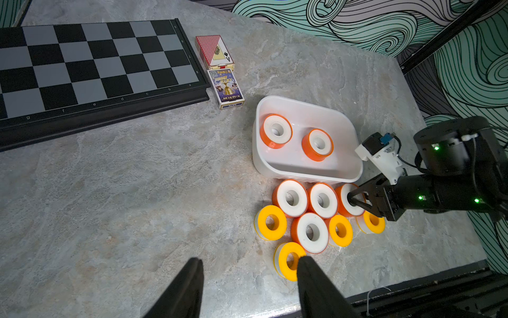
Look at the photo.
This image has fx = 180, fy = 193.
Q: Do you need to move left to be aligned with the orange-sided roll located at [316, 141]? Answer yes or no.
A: no
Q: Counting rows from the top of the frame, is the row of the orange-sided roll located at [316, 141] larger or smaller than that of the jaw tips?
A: smaller
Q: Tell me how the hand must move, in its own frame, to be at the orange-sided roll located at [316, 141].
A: right 16.1cm, down 6.8cm, forward 34.6cm
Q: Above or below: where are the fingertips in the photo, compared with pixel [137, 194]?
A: below
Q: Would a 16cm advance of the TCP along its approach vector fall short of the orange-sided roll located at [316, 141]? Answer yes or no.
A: yes
